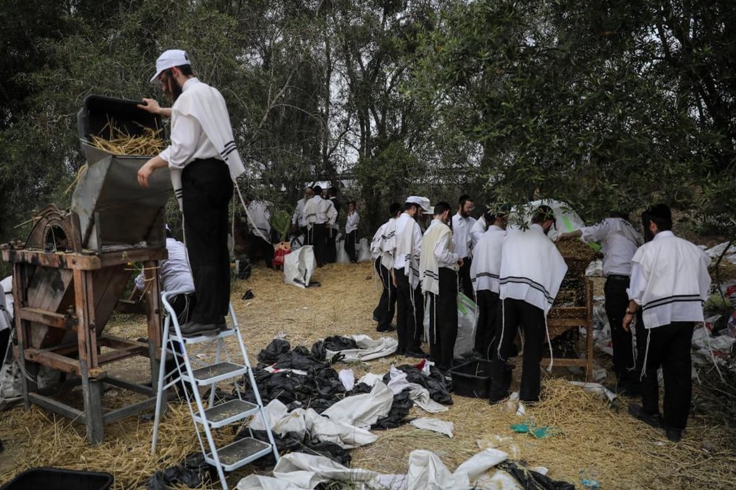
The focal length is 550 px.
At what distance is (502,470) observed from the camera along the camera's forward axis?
397cm

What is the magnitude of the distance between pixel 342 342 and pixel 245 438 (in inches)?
130

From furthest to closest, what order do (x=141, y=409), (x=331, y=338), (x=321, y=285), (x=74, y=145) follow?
(x=321, y=285) > (x=74, y=145) > (x=331, y=338) > (x=141, y=409)

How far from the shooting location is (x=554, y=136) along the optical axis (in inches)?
184

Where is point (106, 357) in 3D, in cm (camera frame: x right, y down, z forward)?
(-215, 92, 456)

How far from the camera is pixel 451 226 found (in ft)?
29.6

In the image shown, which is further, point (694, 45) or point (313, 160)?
point (313, 160)

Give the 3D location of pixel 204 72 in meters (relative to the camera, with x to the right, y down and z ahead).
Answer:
(-2.85, -3.00, 9.71)

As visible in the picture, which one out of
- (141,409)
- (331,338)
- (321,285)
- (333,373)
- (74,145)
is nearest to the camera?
(141,409)

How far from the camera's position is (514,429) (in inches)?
196

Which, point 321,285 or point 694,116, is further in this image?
point 321,285

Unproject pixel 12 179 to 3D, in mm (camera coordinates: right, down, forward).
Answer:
(-7538, -1383, 11801)

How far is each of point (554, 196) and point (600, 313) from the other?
3.53 m

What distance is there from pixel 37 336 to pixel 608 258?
5675 millimetres

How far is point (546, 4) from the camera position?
5.25 meters

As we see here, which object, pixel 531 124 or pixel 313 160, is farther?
pixel 313 160

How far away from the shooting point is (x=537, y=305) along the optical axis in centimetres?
540

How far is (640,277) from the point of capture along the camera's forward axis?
497 cm

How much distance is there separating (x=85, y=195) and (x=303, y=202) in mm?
9905

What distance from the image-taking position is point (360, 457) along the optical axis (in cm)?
436

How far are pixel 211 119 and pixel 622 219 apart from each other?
4.60 metres

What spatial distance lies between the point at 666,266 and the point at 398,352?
3.61 metres

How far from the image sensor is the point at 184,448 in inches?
164
